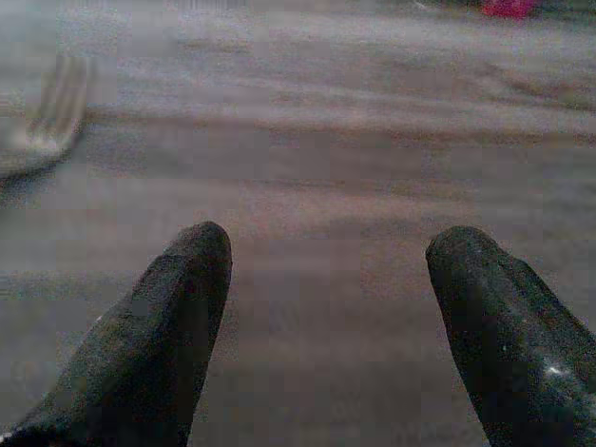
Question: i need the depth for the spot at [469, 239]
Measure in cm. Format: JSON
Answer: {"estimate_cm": 8.8}

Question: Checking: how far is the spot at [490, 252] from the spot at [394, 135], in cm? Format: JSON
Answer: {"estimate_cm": 9.9}

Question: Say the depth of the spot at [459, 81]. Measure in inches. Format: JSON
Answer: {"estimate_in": 8.1}

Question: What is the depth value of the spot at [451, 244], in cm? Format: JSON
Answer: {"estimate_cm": 9.1}

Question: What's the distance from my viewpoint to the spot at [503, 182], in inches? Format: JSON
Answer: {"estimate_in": 6.1}

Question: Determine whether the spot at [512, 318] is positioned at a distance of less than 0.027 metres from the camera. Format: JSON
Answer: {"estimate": false}

